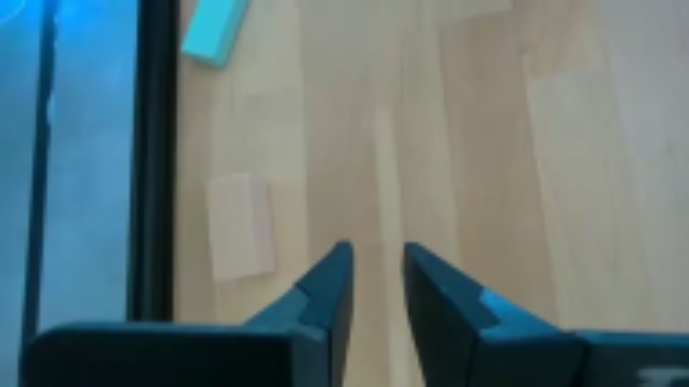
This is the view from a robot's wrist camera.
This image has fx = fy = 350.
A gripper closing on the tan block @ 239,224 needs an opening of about 1.5 inches.
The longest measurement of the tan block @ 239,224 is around 2.3 inches.
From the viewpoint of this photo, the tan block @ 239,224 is 7.8 inches away.
